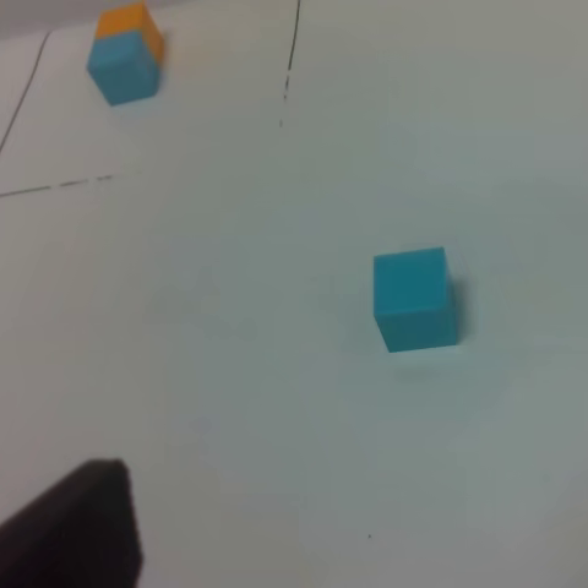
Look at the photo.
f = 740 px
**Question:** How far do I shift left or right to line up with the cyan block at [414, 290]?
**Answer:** Best guess: 2cm right.

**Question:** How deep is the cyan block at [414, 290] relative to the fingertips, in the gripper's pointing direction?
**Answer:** Roughly 26cm.

